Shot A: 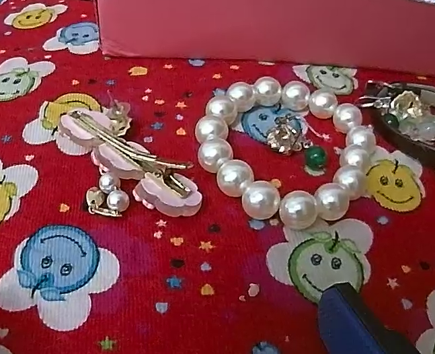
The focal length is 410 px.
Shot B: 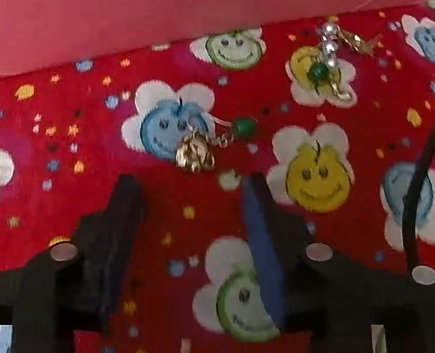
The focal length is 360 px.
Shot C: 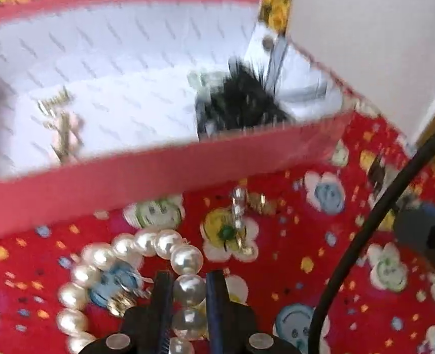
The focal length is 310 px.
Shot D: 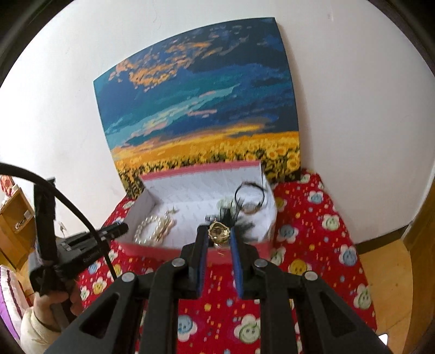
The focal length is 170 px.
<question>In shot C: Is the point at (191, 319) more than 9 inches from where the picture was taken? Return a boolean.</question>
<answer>False</answer>
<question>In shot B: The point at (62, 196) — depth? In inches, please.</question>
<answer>Approximately 4.9 inches</answer>
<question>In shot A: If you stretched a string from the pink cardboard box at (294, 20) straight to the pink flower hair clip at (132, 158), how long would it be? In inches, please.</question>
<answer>Approximately 4.2 inches</answer>
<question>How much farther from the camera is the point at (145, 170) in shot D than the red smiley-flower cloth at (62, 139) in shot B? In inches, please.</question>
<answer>11.1 inches</answer>
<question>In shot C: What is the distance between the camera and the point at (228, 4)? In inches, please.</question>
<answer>Approximately 10.8 inches</answer>
